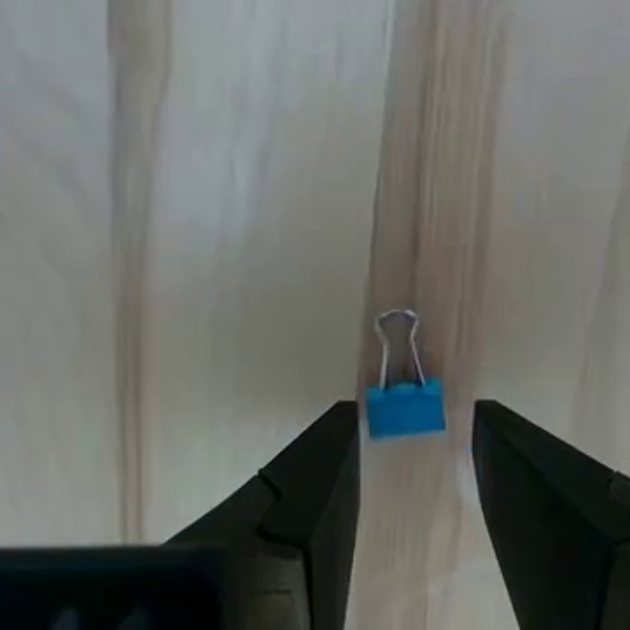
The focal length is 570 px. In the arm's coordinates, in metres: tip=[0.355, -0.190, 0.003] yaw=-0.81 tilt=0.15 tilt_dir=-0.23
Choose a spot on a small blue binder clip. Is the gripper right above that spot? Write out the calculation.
Small blue binder clip: at (408, 403)
Where the gripper would land: (407, 410)
Offset right in the picture ~ 0.000 m
Offset up in the picture ~ 0.001 m
Picture right, in the arm's axes = (cos(yaw), sin(yaw)) = (cos(-0.81), sin(-0.81)) = (0.689, -0.724)
Picture up, in the arm's axes = (-sin(yaw), cos(yaw)) = (0.724, 0.689)
Move = offset right * picture right + offset up * picture up = 0.000 * (0.689, -0.724) + 0.001 * (0.724, 0.689) = (0.001, 0.001) m
New position = tip + move = (0.355, -0.190) + (0.001, 0.001) = (0.356, -0.189) m
Distance to move = sqrt(0.001**2 + 0.001**2) = 0.001 m
Lined up (within 0.02 m)? 0.001 < 0.02, so yes
